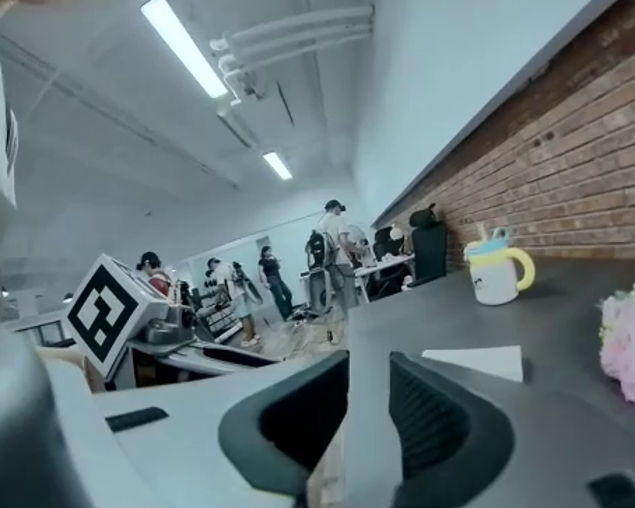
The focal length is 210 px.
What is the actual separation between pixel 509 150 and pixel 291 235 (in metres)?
4.42

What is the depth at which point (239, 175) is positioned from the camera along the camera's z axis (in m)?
4.44

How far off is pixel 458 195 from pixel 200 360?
5.087 ft

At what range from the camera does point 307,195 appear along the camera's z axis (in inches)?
189.49

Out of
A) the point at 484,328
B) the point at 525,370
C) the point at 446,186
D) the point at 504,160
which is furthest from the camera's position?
the point at 446,186

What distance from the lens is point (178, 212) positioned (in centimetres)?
487.3

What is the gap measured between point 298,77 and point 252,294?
3095 millimetres

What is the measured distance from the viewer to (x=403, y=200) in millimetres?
2333

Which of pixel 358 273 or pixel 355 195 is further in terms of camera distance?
pixel 355 195

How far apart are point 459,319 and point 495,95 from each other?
2.822ft

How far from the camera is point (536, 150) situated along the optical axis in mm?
505

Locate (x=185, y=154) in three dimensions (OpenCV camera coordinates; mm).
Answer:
(-2226, -1583, 3151)

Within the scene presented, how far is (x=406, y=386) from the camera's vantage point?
3.31 inches

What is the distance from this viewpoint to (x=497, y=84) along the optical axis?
0.48 metres

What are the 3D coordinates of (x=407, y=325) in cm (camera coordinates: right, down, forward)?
(24.2, 20.0, 52.8)

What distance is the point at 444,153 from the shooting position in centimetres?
108.9

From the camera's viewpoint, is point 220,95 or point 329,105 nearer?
point 220,95

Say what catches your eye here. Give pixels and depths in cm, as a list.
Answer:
- case (474,363): 23.8 cm
